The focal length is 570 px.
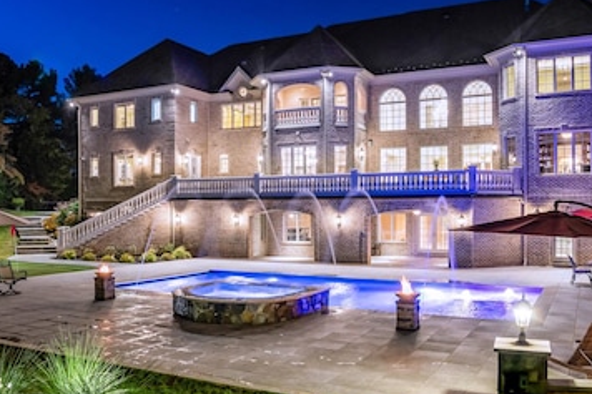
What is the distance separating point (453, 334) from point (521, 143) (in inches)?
583

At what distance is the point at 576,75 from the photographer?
22.6 m

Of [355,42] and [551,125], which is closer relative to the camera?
[551,125]

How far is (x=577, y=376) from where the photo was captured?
27.4 feet

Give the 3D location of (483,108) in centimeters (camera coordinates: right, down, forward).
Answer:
(895, -423, 2668)

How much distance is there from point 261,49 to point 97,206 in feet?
45.3

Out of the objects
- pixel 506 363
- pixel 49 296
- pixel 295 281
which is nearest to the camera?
pixel 506 363

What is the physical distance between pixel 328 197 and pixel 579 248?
1035 cm

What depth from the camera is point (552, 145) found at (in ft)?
76.1

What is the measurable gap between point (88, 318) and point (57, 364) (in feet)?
22.5

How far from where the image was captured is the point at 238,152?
3228 cm

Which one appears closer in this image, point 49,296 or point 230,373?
point 230,373

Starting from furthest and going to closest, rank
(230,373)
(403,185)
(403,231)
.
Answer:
(403,231) → (403,185) → (230,373)

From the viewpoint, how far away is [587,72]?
22.4 meters

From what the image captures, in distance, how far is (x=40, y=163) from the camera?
2056 inches

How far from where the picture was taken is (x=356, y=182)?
24151 millimetres

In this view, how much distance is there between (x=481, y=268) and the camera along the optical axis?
22.1 meters

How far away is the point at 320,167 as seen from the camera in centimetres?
2818

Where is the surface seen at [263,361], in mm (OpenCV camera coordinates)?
(-520, 2658, 9450)

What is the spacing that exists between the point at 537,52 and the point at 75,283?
64.8 feet

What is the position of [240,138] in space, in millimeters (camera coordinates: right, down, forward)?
(-3161, -3363, 32261)

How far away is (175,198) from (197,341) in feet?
58.9

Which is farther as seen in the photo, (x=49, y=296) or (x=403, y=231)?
(x=403, y=231)
